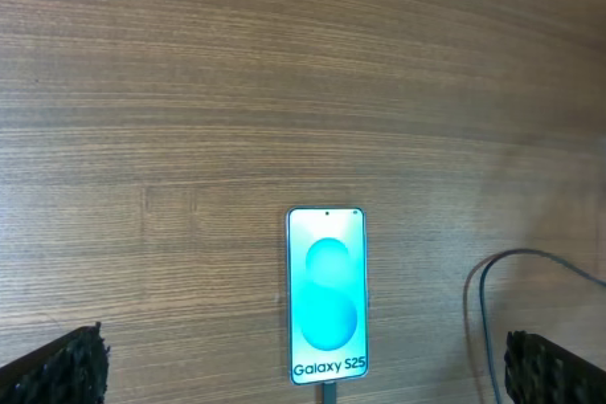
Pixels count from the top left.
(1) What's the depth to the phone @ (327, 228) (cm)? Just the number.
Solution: 36.7
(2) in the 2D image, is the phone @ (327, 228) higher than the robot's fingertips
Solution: yes
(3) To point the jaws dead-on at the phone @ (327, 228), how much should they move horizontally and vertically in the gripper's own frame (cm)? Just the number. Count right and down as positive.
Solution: (1.1, 11.0)
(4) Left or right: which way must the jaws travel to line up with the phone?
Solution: right
